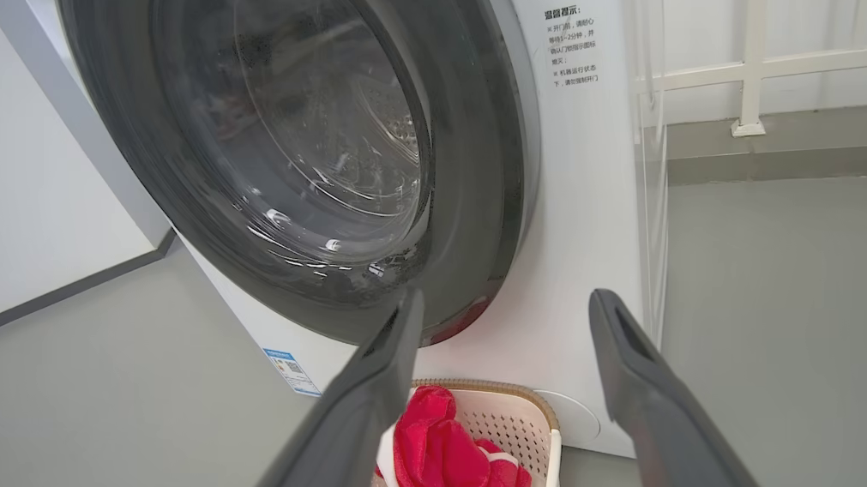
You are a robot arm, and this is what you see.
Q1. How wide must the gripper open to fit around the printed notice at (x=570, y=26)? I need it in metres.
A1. Just about 0.03 metres.

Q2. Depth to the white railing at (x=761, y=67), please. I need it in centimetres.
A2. The camera is 102 centimetres from the white railing at (x=761, y=67).

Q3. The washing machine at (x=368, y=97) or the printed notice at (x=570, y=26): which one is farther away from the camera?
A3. The washing machine is farther.

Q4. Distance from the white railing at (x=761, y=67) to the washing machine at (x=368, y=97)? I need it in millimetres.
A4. 1056 millimetres or so.

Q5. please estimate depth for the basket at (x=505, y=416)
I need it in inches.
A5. About 21 inches.

